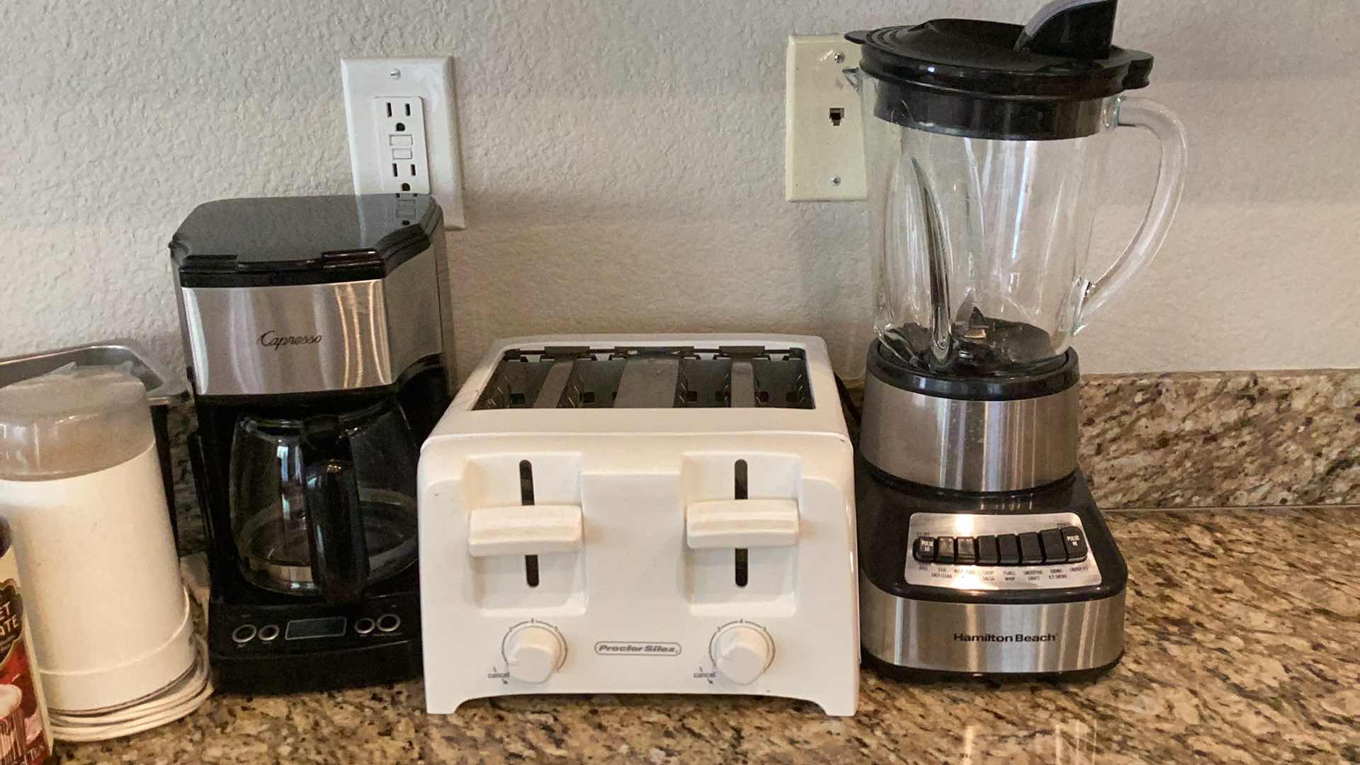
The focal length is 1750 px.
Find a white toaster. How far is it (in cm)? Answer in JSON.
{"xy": [644, 523], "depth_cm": 98.1}
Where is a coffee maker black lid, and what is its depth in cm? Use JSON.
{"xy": [301, 240], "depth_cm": 100.6}
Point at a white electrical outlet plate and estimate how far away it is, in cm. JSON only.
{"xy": [404, 129], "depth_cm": 115.8}
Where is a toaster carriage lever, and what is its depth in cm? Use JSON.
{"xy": [524, 530], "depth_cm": 97.2}
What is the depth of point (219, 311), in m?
0.973
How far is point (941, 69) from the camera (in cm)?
96.1
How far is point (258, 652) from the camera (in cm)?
103.3
